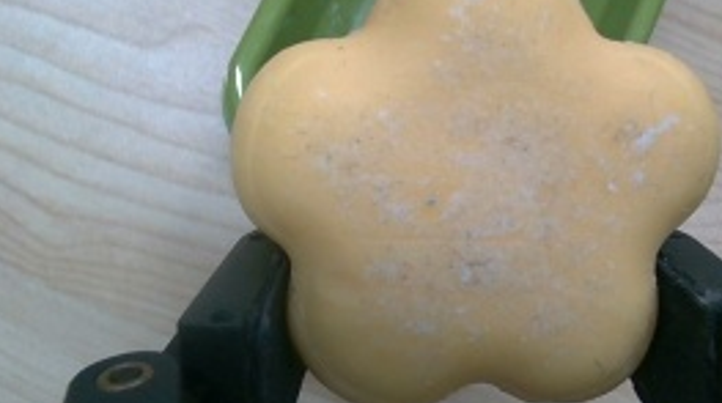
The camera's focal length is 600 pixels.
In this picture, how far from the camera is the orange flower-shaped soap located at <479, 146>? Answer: 3 in.
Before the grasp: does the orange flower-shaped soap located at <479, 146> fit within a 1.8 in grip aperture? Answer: No.
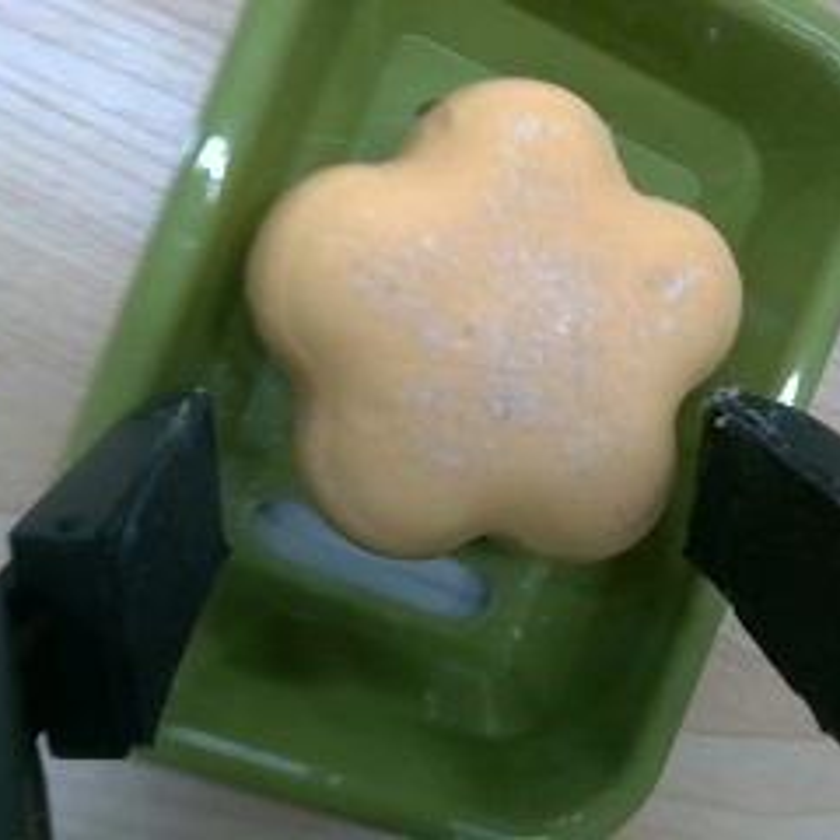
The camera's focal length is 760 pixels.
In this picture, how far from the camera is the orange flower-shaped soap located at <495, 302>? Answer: 3 in.
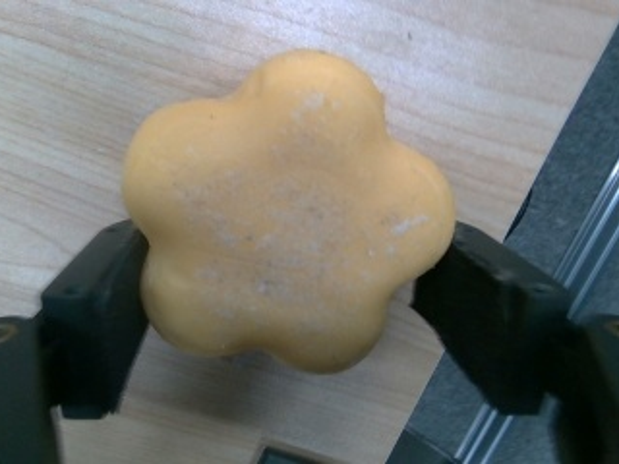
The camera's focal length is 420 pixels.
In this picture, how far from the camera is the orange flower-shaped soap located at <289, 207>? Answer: 3 in.
